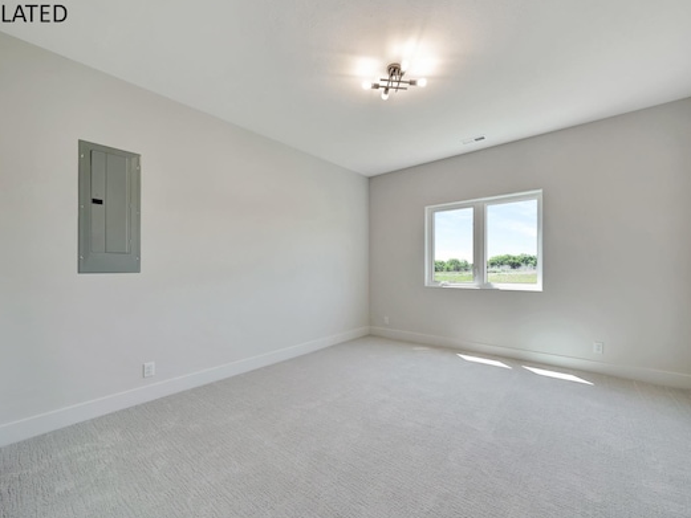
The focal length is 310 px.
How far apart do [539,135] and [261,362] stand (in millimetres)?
4173

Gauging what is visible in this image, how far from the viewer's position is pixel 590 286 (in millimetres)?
3179

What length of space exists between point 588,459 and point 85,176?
13.0ft

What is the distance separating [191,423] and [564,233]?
4.07m

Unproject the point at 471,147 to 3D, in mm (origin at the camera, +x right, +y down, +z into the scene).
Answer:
(1650, -1437, 3954)

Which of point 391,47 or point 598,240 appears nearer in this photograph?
point 391,47

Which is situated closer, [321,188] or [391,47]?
[391,47]

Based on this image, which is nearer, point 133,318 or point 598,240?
point 133,318

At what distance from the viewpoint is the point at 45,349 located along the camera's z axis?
2241 millimetres

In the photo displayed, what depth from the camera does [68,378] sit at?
232 centimetres

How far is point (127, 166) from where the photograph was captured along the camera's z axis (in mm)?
2665

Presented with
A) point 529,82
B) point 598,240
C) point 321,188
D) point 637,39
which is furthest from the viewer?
point 321,188

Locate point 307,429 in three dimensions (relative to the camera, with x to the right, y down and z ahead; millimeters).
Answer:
(-266, 1228, 2181)

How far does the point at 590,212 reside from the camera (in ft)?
10.5

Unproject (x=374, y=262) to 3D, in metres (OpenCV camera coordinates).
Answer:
(0.52, 0.08, 5.18)

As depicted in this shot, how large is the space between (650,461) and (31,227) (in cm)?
423

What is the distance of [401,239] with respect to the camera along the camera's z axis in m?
4.86

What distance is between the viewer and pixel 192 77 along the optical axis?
2603 mm

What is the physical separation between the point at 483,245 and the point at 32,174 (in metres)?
4.43

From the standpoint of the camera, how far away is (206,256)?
315 cm

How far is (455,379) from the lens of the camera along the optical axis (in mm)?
3052

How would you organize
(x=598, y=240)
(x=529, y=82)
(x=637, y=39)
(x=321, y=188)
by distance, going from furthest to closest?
(x=321, y=188), (x=598, y=240), (x=529, y=82), (x=637, y=39)

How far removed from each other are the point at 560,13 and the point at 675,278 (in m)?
2.64
